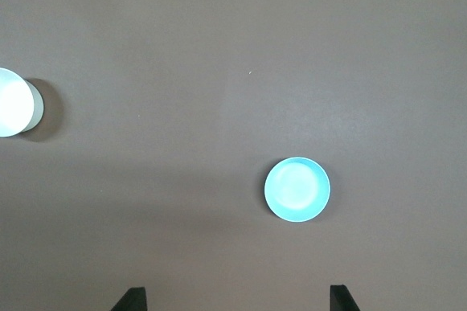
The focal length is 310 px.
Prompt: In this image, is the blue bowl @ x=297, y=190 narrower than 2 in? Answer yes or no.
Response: No

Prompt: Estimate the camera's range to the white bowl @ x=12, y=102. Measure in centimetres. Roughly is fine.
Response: Around 57 cm

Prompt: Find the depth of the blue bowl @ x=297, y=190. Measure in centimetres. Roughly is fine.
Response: Around 61 cm

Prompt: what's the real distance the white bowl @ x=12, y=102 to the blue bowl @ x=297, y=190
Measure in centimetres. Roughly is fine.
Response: Around 56 cm

